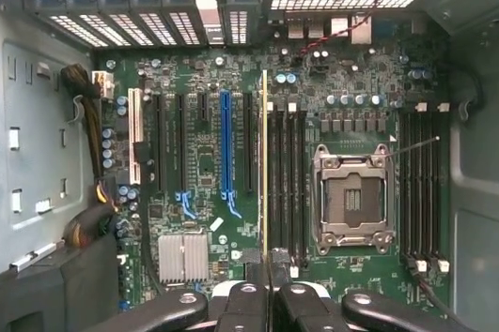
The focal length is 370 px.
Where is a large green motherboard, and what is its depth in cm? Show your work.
Location: (348, 100)
Edge pixels: (106, 166), (447, 164)
Span in pixels = √((447 - 106)² + (166 - 164)²) = 341 px
True span ≈ 31.7 cm
Distance from the camera = focal length · true span / span in pixels = 370 · 31.7 / 341 = 34.4 cm
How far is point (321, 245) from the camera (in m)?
0.341
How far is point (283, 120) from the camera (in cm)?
33.9
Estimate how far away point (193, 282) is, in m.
0.343
